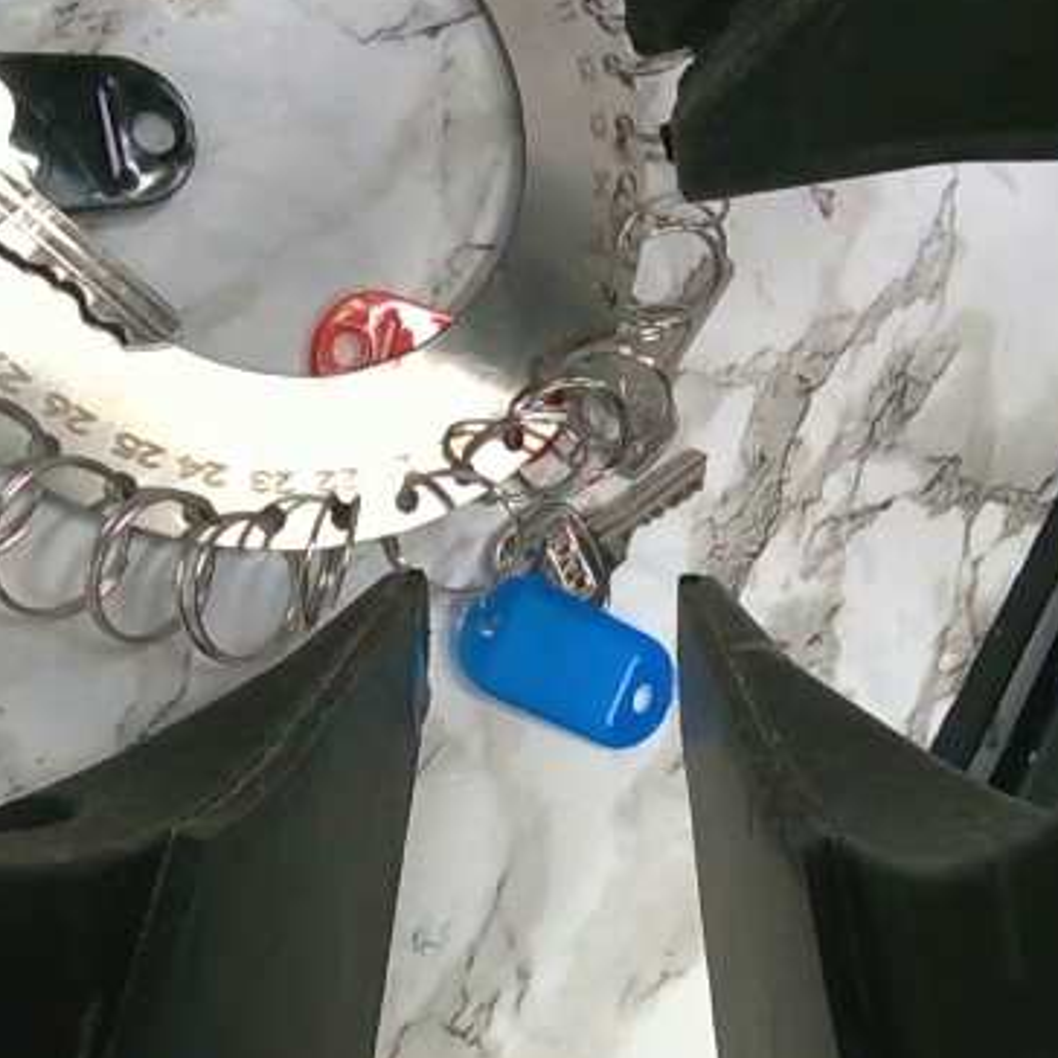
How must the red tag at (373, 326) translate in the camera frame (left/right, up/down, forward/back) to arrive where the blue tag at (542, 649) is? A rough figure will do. 3 cm to the right; 6 cm down; 1 cm forward
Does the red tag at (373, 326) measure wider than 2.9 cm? No
